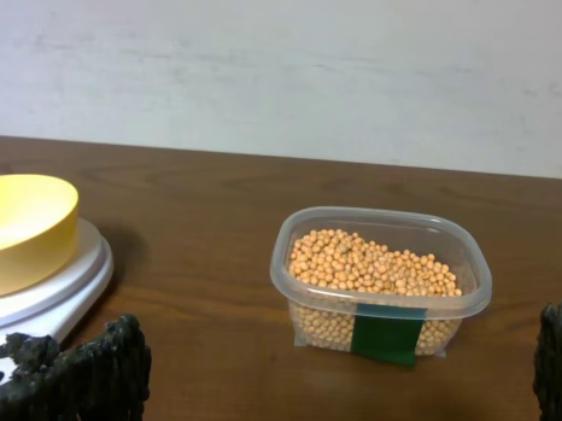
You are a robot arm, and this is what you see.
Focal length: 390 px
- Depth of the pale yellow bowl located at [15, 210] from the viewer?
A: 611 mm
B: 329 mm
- B
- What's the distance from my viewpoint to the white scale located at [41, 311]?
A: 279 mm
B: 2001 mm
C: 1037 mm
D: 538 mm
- A
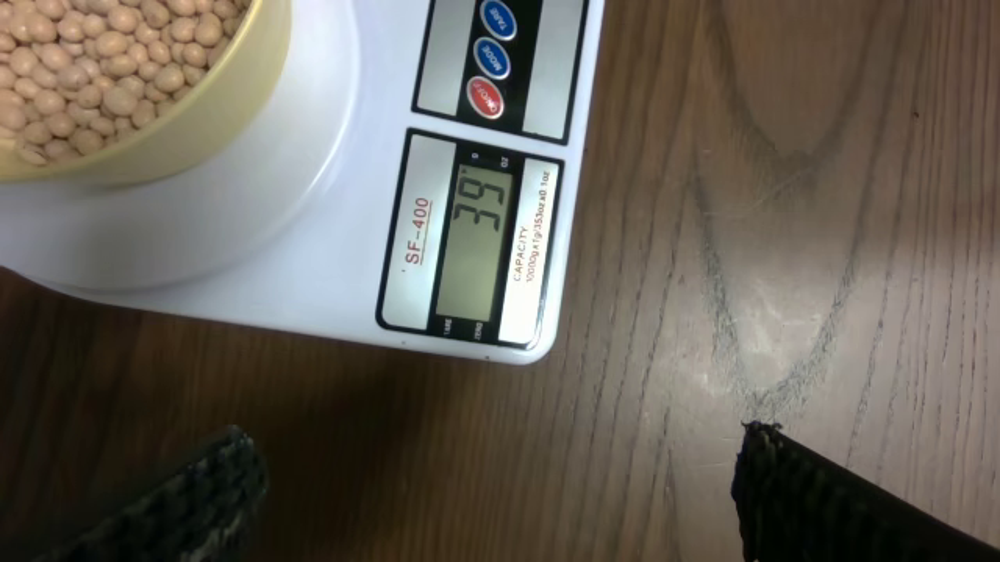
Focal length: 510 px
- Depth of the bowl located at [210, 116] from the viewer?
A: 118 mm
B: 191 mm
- A
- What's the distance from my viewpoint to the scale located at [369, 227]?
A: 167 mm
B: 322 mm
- A
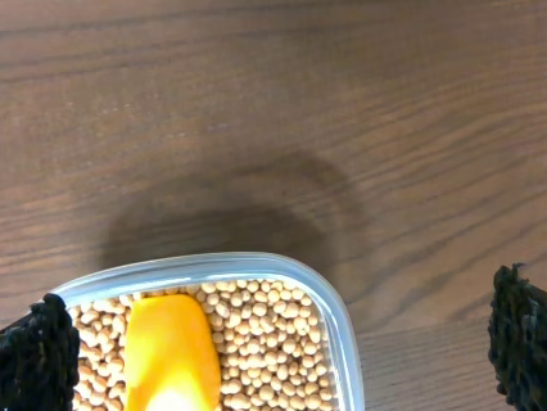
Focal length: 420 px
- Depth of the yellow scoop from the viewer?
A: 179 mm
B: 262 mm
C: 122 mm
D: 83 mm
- A
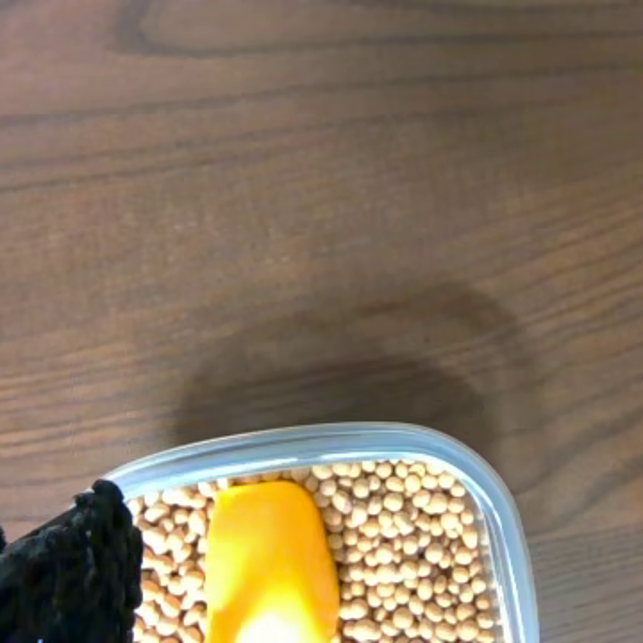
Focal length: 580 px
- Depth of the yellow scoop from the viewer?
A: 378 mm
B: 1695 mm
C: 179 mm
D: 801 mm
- C
